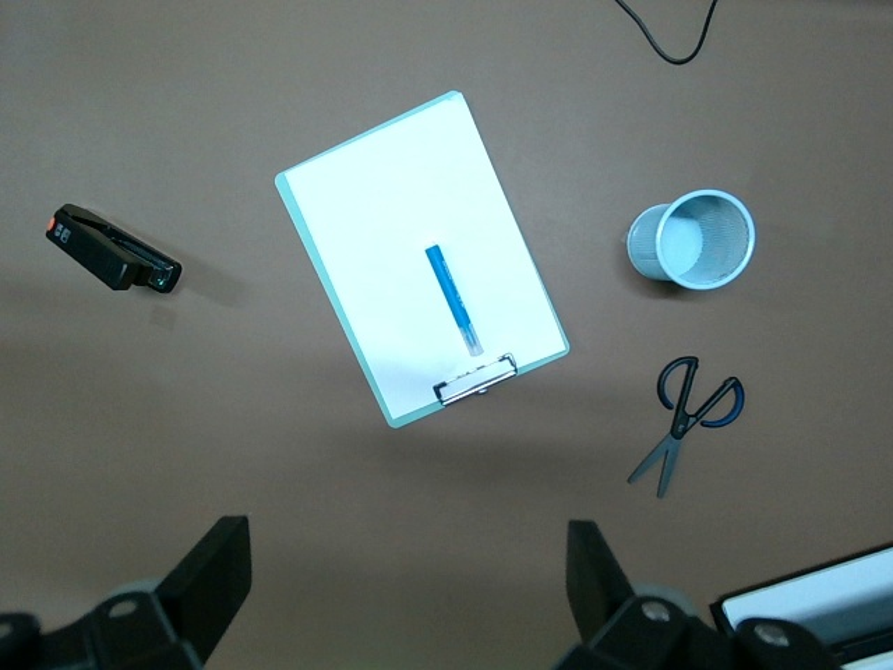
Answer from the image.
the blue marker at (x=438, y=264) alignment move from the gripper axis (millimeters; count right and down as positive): (3, -89)
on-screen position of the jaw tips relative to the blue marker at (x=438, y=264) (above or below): below
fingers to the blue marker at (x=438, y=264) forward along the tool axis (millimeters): 432
